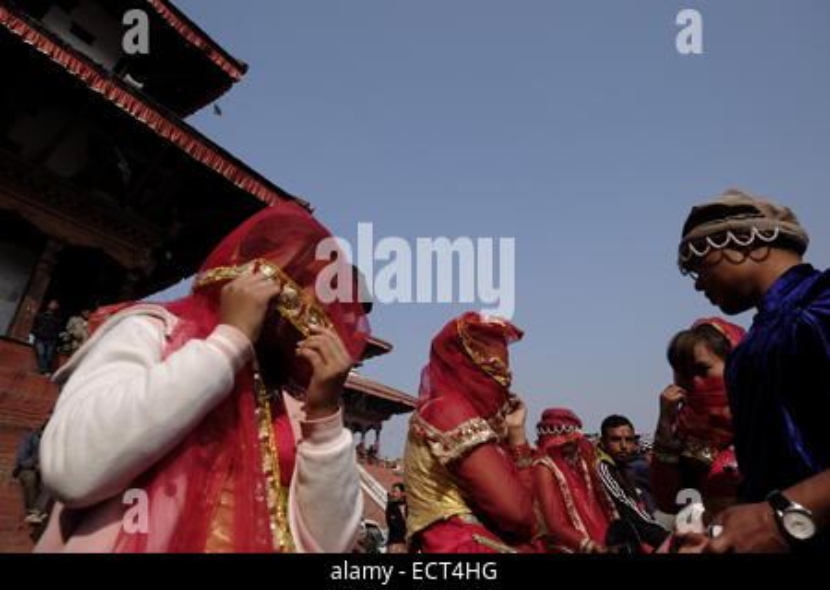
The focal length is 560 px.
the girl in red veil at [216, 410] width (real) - 0.477 metres
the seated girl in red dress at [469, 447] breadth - 0.336 metres
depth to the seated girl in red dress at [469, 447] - 1.448 metres
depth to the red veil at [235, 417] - 0.833 metres
